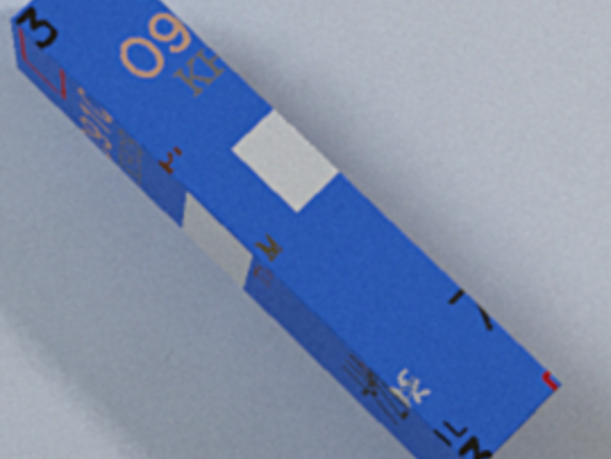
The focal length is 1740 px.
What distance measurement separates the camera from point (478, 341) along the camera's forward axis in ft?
1.764

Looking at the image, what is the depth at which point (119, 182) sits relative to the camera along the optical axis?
58.5 cm

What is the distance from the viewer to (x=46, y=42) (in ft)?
1.806

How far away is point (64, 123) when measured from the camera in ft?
1.932

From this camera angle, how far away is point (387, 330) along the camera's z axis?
1.757 ft

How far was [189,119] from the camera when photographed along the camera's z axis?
1.799ft

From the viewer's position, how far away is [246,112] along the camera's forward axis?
55.1 cm

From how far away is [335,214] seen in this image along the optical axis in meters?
0.544
